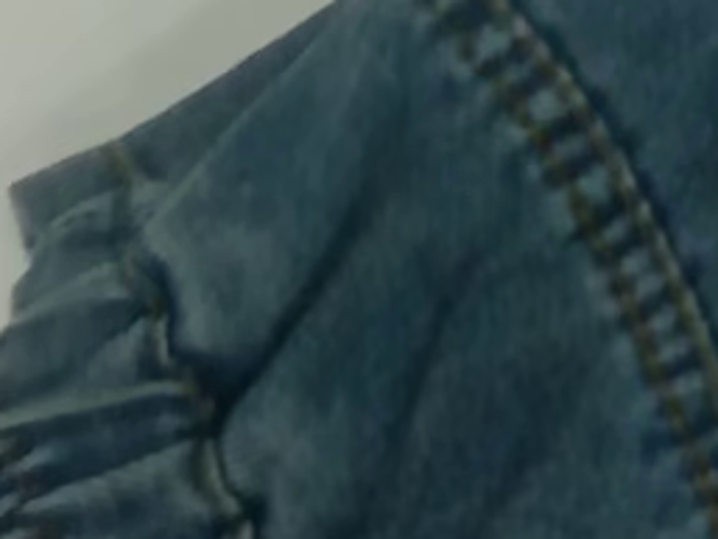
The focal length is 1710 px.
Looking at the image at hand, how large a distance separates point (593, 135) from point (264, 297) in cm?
4.9

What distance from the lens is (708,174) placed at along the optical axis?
0.213m

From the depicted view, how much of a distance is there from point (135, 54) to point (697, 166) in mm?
94

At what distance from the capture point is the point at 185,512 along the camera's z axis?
0.225 metres

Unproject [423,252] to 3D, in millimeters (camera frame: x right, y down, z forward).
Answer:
(8, -2, 222)

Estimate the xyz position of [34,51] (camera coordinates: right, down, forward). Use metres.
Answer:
(-0.050, -0.034, 0.268)

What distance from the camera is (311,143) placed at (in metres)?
0.228

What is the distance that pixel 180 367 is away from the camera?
23.0 cm

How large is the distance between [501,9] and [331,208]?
34 millimetres

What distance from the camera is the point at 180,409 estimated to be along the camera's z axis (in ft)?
0.750

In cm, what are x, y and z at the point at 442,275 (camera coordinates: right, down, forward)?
(1.1, 0.1, 22.1)

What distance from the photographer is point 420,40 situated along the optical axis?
0.735 feet

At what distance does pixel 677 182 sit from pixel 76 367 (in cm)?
8.4

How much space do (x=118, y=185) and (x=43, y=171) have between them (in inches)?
0.61

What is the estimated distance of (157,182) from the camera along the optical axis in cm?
24.6

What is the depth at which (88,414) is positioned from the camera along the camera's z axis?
0.757 feet

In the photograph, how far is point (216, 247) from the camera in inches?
9.10

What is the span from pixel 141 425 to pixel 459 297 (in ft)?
0.151
